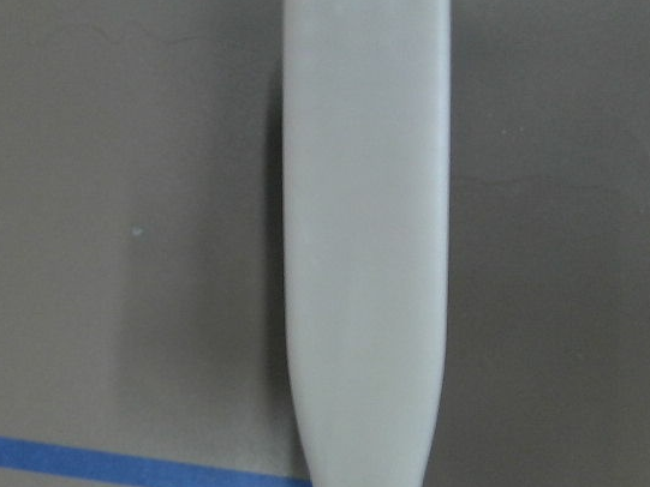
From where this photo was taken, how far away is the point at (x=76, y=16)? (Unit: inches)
7.1 in
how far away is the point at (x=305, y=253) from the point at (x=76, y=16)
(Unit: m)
0.124 m
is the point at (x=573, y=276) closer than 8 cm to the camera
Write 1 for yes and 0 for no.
0
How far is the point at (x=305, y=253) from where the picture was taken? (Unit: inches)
4.7 in
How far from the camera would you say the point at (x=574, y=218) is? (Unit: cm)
18.5 cm
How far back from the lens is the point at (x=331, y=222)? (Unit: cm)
11.9 cm
